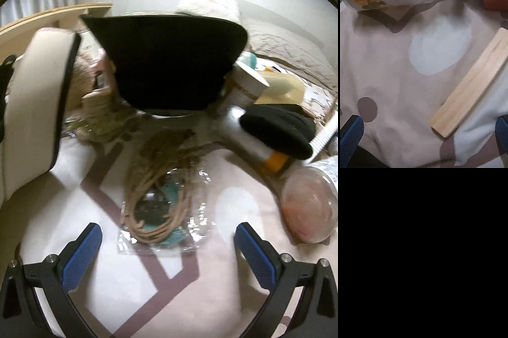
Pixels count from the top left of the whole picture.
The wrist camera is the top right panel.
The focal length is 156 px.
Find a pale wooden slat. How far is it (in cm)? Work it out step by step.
Position in the image: (473, 82)
Opposite edges: (465, 75), (485, 90)
Apparent size = √((485 − 465)² + (90 − 75)²) = 25 px
Actual size ≈ 1.9 cm
Depth = focal length × actual size ÷ apparent size = 156 × 1.9 ÷ 25 = 11.9 cm
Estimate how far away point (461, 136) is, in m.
0.109
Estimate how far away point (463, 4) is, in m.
0.140
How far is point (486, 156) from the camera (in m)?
0.101
